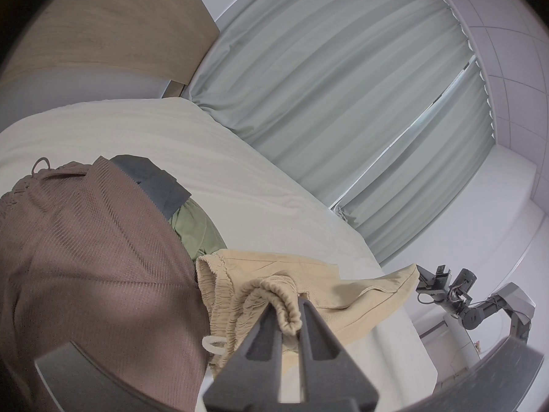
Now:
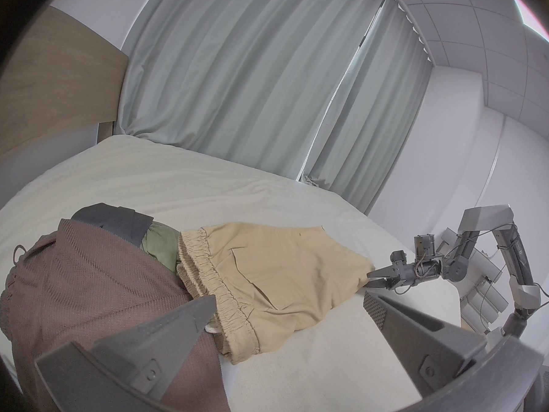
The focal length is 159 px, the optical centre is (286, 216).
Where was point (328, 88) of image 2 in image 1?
[392, 133]
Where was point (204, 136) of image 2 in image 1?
[261, 134]
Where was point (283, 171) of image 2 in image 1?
[320, 195]
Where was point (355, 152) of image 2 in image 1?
[394, 203]
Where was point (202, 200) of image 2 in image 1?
[240, 194]
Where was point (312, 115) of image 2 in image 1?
[367, 153]
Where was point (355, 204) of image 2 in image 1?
[375, 252]
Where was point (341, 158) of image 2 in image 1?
[379, 203]
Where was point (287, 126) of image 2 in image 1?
[340, 155]
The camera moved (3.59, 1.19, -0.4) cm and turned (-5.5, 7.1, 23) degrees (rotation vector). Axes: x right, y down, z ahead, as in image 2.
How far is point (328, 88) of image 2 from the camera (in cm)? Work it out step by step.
Match in image 1: (392, 133)
Lens distortion: too large to triangulate
Estimated depth ≈ 103.4 cm
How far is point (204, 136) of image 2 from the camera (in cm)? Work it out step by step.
Match in image 1: (261, 134)
Lens distortion: too large to triangulate
Estimated depth ≈ 91.4 cm
